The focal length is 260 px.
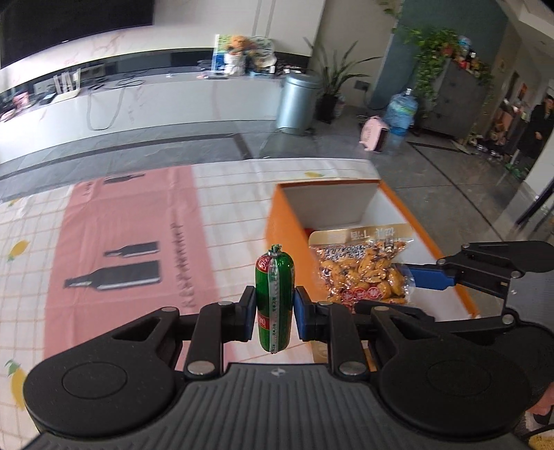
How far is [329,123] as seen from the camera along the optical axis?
1.957 metres

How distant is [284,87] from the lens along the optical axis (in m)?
1.506

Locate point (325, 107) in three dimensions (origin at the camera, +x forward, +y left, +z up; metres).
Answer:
(1.886, -0.386, 0.998)

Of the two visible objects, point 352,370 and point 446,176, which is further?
point 446,176

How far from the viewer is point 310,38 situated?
1560mm

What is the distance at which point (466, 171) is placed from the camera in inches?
82.34

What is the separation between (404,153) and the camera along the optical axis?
191.1 cm

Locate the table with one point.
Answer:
(225, 194)

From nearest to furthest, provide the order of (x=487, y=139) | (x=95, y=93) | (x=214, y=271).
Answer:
1. (x=214, y=271)
2. (x=95, y=93)
3. (x=487, y=139)

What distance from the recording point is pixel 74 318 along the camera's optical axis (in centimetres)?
27.4

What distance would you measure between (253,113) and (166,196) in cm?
142.0

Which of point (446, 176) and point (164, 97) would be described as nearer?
point (164, 97)

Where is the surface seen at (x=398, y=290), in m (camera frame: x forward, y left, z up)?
(0.162, -0.084, -0.041)

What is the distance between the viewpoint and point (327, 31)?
154.4 centimetres

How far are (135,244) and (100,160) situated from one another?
1154 millimetres

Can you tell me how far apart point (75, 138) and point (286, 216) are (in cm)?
169.7

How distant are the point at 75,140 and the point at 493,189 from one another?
3.780 meters

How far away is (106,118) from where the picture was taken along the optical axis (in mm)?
1250
